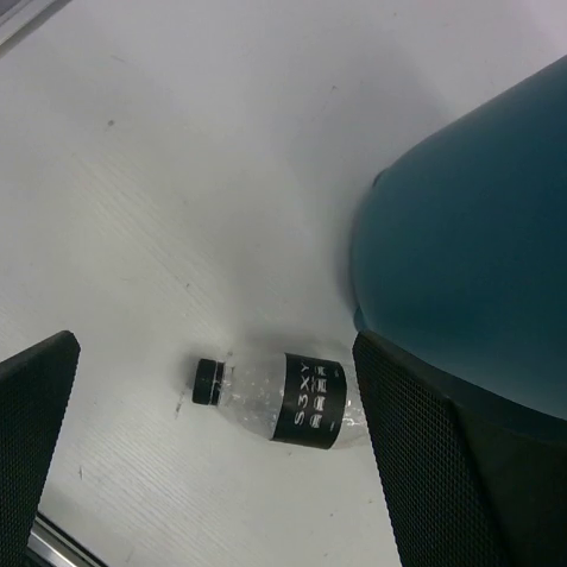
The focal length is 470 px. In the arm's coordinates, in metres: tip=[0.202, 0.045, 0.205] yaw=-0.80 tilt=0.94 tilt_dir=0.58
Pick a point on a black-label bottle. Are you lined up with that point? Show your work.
Black-label bottle: pixel (281, 398)
Where the gripper would land if lowered vertically: (153, 341)
Error right in the picture ≈ 0.081 m
Error up in the picture ≈ -0.037 m
Picture right, in the arm's axes = (cos(yaw), sin(yaw)) = (cos(-0.80), sin(-0.80)) = (0.697, -0.717)
Picture up, in the arm's axes = (-sin(yaw), cos(yaw)) = (0.717, 0.697)
Move = error right × picture right + error up × picture up = 0.081 × (0.697, -0.717) + (-0.037) × (0.717, 0.697) = (0.030, -0.084) m
New position = tip + move = (0.202, 0.045) + (0.030, -0.084) = (0.232, -0.039) m
Distance to move = √(0.030² + (-0.084)²) = 0.089 m
Lined up (within 0.02 m)? 0.089 ≥ 0.02, so no
